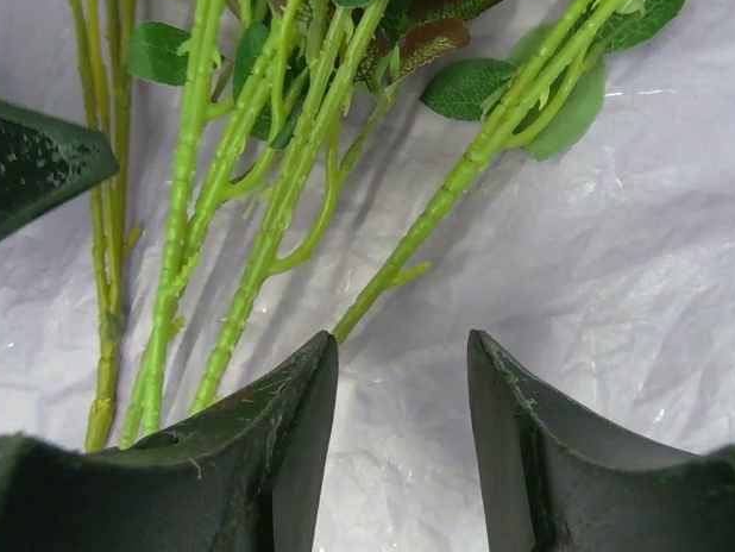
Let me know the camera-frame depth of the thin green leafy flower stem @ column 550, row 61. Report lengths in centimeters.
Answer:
13.8 cm
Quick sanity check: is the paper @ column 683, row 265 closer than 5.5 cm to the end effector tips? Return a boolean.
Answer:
false
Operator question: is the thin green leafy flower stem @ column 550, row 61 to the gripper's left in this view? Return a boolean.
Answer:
false
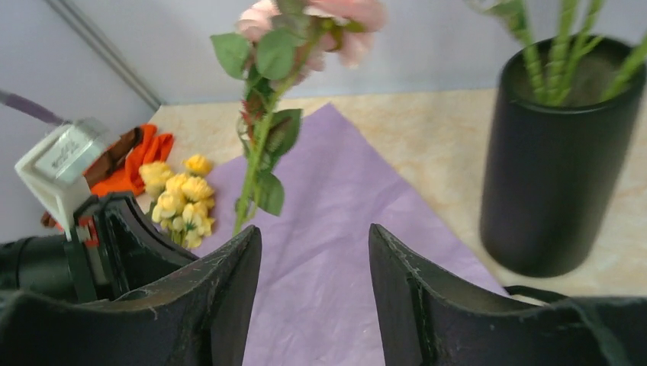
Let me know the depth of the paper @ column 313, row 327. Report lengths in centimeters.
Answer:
37.1 cm
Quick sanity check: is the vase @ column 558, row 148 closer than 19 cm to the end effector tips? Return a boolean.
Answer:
true
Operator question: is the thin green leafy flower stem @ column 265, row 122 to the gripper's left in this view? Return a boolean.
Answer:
true
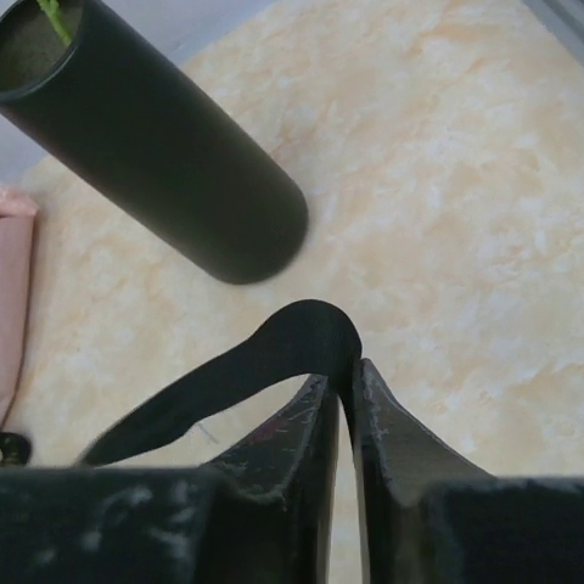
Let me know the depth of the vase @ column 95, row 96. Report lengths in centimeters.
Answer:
24.5 cm
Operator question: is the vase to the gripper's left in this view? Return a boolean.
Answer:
true
